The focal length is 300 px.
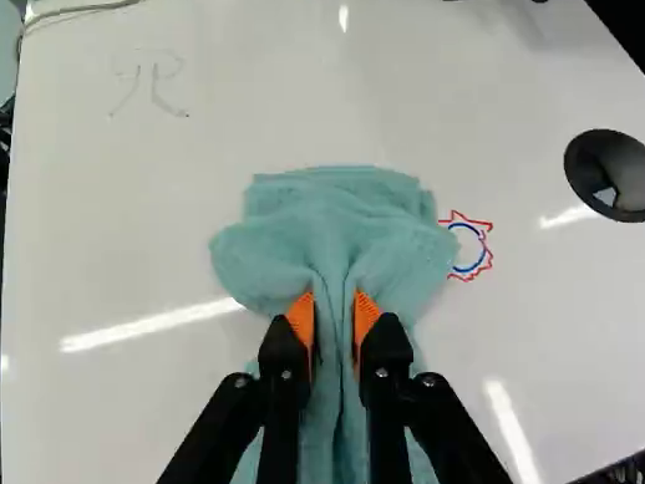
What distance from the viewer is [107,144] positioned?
270 mm

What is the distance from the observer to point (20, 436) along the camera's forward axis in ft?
0.63

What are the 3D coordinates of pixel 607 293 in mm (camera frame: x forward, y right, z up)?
(211, 211, -38)

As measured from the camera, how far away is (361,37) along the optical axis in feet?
1.00

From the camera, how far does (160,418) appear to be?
0.632 feet

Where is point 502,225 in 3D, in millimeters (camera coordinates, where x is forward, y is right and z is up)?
(232, 142, 12)

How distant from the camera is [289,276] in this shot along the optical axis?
201mm

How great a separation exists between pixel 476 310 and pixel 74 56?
0.44 m

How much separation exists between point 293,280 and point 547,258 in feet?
0.63

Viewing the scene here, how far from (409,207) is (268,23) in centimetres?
24.8

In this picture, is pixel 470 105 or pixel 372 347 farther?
pixel 470 105

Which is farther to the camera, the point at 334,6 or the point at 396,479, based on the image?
the point at 334,6

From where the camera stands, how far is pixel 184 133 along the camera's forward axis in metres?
0.27

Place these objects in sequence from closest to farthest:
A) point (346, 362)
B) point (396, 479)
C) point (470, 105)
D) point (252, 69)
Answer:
1. point (396, 479)
2. point (346, 362)
3. point (470, 105)
4. point (252, 69)

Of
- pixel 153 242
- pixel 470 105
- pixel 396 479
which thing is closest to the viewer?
pixel 396 479

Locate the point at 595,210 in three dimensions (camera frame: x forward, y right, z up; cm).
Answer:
(23.4, 22.1, 2.5)

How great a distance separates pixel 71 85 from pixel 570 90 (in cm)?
47.7

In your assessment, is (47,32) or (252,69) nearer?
(252,69)

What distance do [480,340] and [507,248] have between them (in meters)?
0.07

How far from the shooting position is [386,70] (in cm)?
29.0

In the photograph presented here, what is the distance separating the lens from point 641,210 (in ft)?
0.76

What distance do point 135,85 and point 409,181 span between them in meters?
0.27

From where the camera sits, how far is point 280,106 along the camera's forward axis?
0.28m
